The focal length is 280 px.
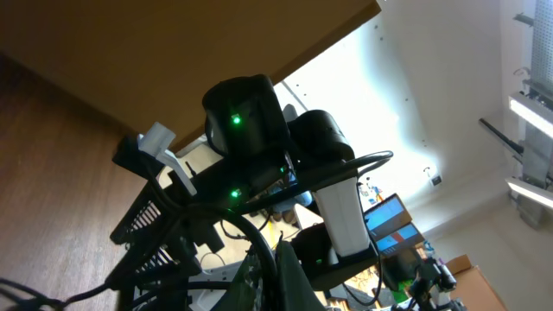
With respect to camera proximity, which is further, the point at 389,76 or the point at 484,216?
the point at 484,216

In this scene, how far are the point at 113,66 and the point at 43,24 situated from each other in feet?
0.499

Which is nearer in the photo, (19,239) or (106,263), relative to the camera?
(19,239)

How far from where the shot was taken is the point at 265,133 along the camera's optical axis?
28.1cm

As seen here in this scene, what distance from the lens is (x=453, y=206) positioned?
436.5 cm

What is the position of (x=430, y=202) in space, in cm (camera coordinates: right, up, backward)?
(236.0, -71.5, -428.4)

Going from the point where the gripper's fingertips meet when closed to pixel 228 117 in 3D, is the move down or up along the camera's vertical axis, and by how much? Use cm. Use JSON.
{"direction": "up", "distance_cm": 6.9}

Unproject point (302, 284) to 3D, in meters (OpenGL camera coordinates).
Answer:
(0.006, -0.030, -0.066)

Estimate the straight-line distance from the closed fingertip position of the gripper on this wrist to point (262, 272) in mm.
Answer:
25

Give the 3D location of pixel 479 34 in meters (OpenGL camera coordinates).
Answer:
(1.869, 1.123, -2.556)

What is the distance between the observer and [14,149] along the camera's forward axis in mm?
545

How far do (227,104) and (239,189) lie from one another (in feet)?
0.301

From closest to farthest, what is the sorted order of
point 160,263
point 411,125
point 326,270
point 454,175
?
point 160,263, point 326,270, point 411,125, point 454,175

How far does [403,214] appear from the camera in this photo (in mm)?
1679

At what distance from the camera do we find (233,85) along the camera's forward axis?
26.8cm

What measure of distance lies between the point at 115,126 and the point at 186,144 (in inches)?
8.58

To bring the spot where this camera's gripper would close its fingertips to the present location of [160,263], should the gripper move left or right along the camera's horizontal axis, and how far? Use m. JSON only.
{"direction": "left", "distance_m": 0.107}

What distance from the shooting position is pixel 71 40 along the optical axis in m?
0.653

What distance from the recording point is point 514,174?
4.003m

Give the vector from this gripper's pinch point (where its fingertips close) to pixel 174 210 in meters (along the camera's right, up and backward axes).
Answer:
(-0.090, -0.015, -0.155)

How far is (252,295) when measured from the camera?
0.061 meters

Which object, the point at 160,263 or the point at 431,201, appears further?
the point at 431,201

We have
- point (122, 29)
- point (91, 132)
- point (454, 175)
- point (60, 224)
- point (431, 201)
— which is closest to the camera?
point (60, 224)

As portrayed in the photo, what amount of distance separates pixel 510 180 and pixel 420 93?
6.794 feet

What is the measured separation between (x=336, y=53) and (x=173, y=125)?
6.634 ft

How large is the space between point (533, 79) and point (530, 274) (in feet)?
9.529

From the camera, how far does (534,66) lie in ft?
7.885
